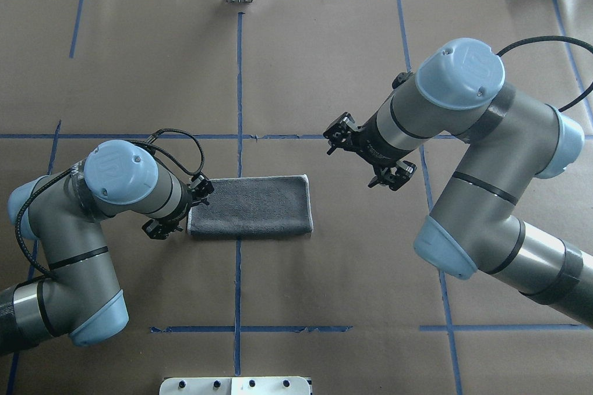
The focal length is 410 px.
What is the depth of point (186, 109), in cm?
92.5
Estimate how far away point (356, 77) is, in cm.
95.3
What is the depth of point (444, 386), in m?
0.724
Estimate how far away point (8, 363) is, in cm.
73.1
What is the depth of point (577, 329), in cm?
76.3
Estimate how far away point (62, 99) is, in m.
0.927
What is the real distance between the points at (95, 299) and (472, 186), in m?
0.466
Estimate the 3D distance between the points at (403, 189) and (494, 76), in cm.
46.4
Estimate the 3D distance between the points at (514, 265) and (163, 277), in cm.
57.7
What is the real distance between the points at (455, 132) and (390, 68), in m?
0.550
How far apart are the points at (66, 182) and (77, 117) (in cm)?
46.1
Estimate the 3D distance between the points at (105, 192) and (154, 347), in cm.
39.0
